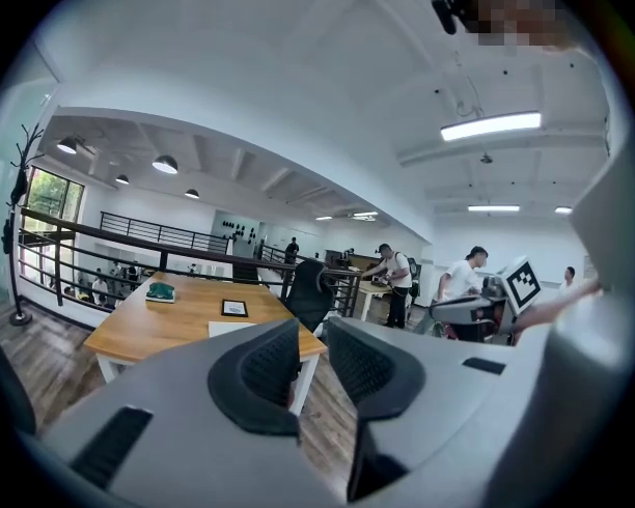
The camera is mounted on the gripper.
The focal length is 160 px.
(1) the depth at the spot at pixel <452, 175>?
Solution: 274.4 cm
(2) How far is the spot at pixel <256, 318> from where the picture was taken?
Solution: 84.2 cm
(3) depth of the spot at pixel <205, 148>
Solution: 335.6 cm
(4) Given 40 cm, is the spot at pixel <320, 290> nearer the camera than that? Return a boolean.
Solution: False
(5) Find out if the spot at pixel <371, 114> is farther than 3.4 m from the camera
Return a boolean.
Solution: False
